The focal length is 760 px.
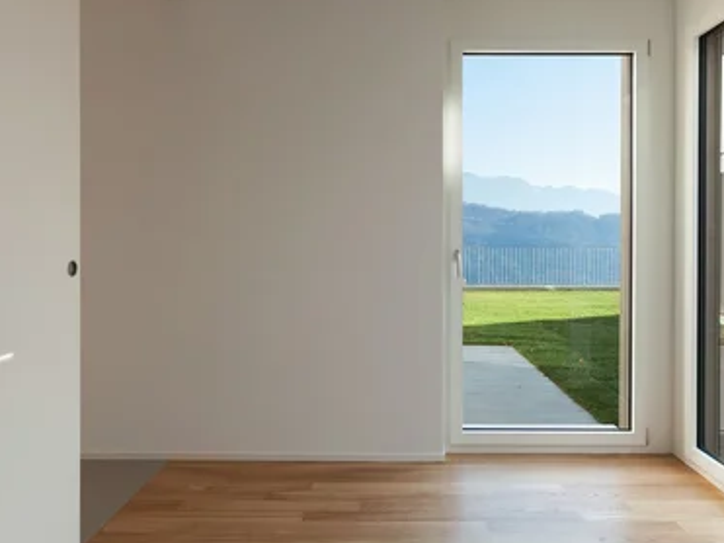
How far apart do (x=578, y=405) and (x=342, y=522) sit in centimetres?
180

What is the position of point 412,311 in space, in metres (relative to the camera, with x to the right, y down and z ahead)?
(0.28, 0.22, 4.23)

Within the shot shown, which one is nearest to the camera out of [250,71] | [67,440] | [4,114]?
[4,114]

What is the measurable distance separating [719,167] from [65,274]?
3.18m

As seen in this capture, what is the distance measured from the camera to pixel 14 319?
2.36 meters

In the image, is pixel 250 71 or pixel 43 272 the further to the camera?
pixel 250 71

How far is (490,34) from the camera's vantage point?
4.32 m

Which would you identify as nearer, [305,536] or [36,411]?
[36,411]

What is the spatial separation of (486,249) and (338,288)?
2.95 ft

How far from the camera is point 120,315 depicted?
168 inches

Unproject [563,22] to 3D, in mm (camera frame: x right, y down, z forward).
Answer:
(1152, -1425, 4310)

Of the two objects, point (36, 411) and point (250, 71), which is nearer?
point (36, 411)

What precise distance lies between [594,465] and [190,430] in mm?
2232

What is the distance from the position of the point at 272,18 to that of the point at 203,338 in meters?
1.83

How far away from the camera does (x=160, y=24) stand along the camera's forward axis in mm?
4192

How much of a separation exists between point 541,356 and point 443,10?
2063 millimetres

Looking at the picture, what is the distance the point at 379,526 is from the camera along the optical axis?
325 centimetres

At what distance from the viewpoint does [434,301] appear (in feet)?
13.9

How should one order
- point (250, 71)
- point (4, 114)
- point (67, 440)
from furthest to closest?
point (250, 71)
point (67, 440)
point (4, 114)

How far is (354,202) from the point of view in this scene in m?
4.22

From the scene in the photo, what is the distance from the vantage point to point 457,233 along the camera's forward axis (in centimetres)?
437

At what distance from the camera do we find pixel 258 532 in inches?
126

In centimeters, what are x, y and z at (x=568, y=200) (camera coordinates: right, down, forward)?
(121, -42, 441)
